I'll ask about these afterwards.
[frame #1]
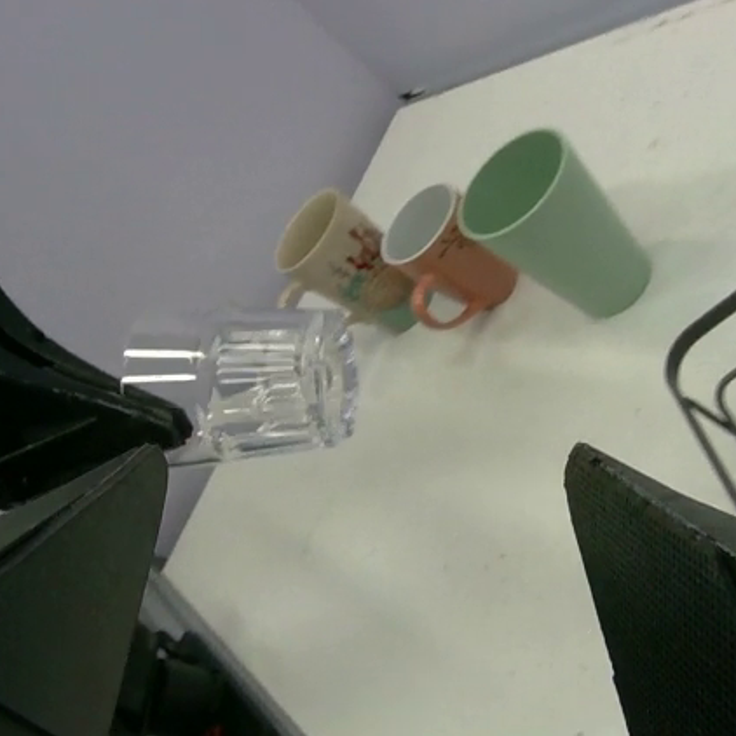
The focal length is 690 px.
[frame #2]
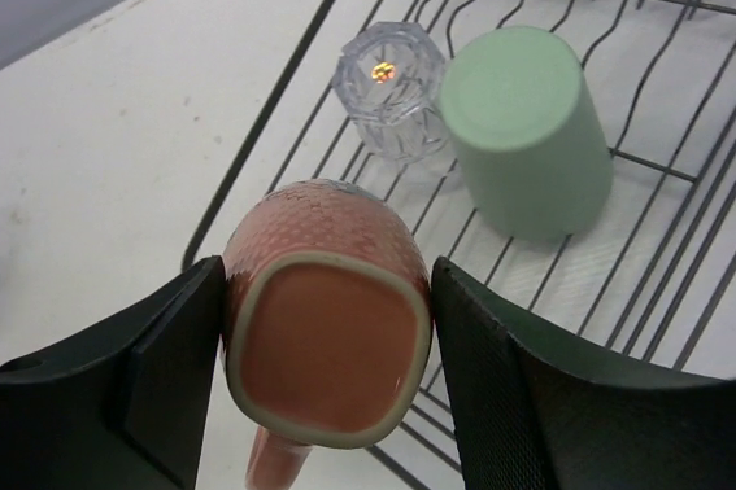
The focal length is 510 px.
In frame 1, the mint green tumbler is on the right.
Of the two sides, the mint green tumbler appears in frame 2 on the right.
